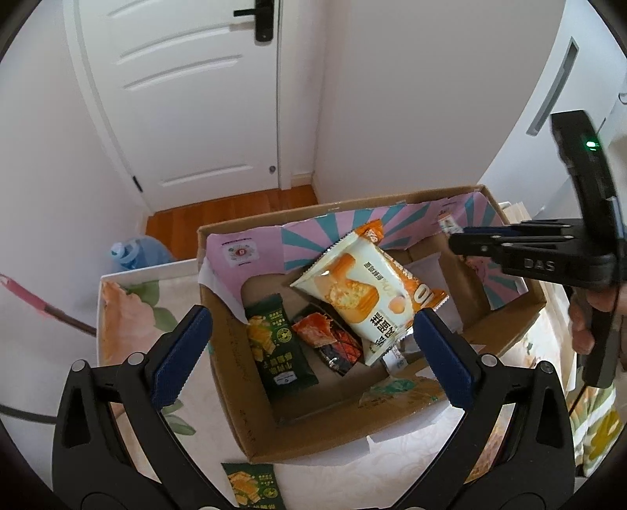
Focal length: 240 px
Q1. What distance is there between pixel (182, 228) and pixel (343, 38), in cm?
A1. Best guess: 113 centimeters.

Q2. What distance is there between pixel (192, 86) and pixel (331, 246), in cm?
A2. Best guess: 88 centimeters.

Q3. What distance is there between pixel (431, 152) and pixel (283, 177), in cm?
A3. Best guess: 95 centimeters.

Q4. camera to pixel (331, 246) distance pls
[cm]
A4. 24 centimeters from the camera.

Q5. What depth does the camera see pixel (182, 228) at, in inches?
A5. About 45 inches from the camera.

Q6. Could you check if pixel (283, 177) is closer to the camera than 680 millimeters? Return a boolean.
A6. False

